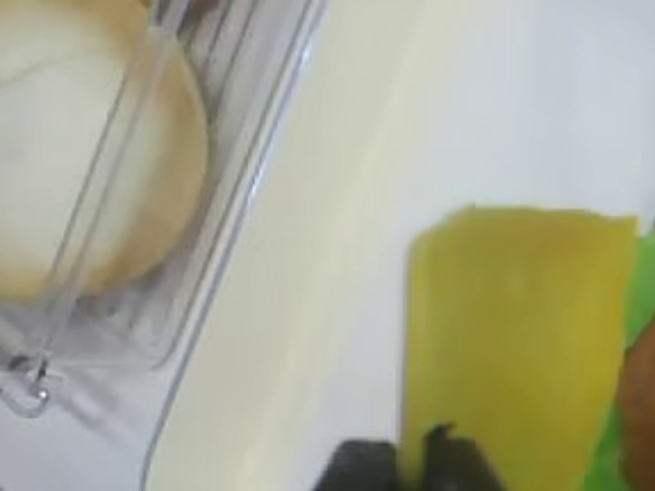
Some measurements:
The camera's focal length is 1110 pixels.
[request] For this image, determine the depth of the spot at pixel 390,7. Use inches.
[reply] 11.0 inches
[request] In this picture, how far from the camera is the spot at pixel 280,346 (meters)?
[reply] 0.292 meters
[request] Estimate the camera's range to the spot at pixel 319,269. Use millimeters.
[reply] 290 millimeters
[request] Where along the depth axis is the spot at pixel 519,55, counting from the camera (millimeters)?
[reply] 264 millimeters
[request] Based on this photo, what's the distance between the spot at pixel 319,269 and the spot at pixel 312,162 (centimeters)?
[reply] 2.8 centimeters
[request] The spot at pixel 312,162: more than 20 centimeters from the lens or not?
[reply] Yes
